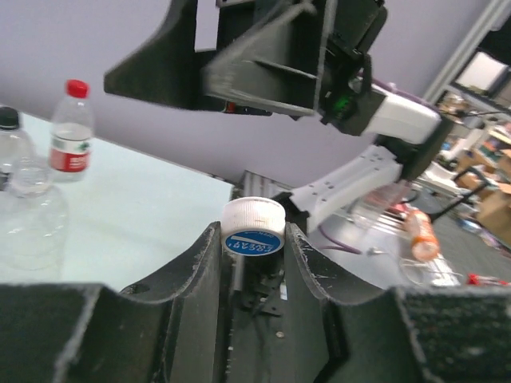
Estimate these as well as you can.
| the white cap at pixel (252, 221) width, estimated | 1.1 inches |
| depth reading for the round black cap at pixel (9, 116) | 15.7 inches |
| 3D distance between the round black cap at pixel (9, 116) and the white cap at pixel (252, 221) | 17.0 inches |
